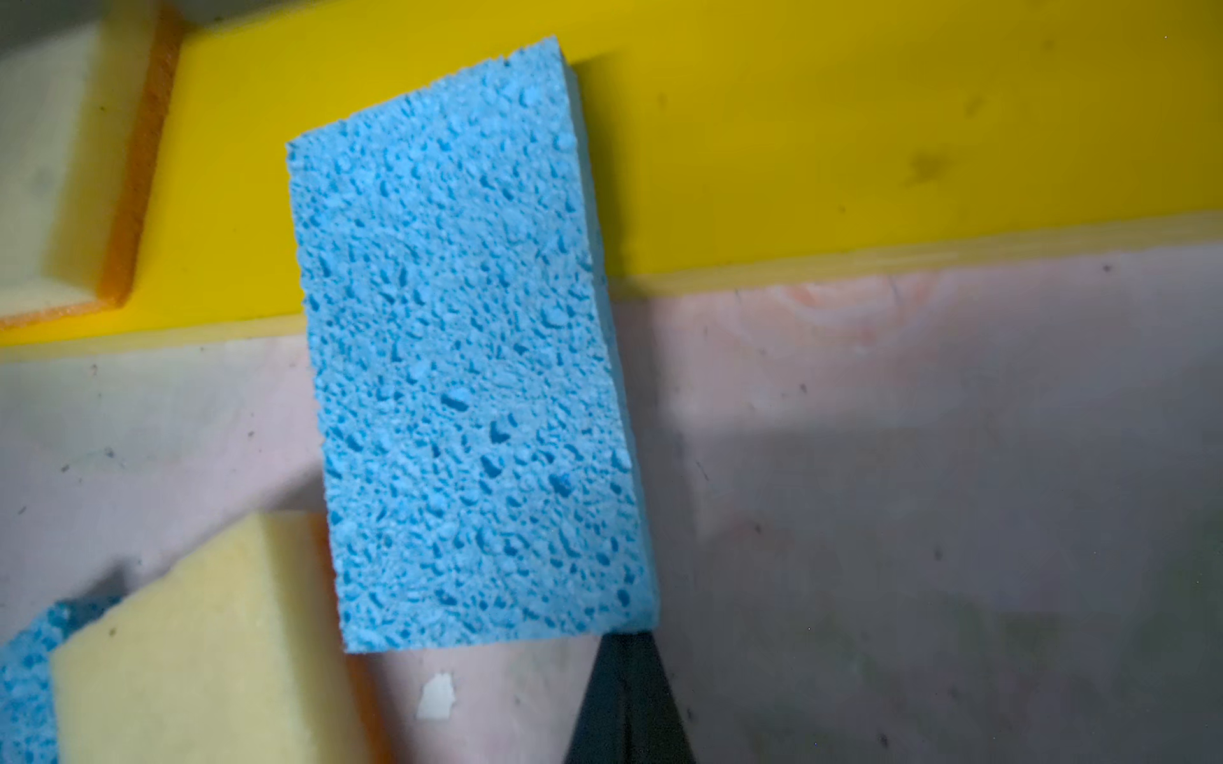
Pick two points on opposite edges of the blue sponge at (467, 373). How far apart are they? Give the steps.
True size ≈ 11.4 cm
Opposite edges: (430, 86), (503, 639)
Apparent size = √((503 - 430)² + (639 - 86)²) = 558 px
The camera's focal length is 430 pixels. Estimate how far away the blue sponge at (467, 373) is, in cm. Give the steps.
Depth = focal length × true size / apparent size = 430 × 11.4 / 558 = 8.8 cm
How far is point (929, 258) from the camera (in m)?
0.10
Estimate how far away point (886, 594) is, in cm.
9.0
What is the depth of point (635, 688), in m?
0.07
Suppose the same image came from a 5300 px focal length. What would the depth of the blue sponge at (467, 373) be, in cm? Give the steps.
Depth = focal length × true size / apparent size = 5300 × 11.4 / 558 = 108.3 cm
